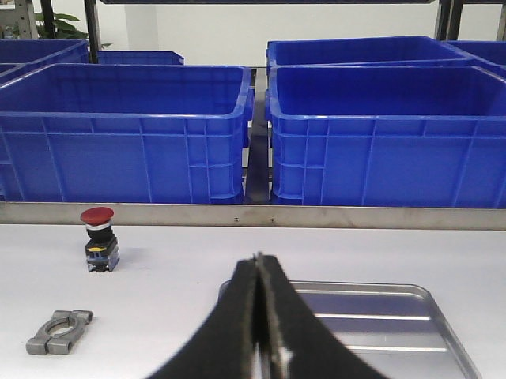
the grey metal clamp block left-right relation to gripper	left
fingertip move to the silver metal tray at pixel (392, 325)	right 13.8 centimetres; down 20.6 centimetres; forward 22.3 centimetres
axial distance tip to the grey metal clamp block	18.6 centimetres
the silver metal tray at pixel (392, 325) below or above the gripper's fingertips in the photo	below
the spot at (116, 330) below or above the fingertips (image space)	below
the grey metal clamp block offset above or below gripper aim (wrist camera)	down 19.7 centimetres
